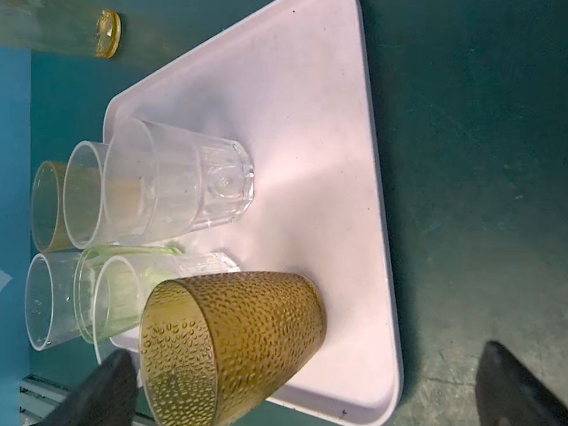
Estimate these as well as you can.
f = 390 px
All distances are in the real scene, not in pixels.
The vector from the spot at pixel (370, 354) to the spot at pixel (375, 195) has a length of 92 millimetres.
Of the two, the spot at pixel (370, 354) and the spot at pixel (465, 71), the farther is the spot at pixel (370, 354).
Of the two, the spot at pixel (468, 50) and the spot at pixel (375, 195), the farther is the spot at pixel (375, 195).
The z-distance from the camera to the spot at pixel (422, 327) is 235 millimetres.
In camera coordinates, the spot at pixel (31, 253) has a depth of 781 millimetres.
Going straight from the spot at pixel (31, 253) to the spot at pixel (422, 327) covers 777 millimetres.
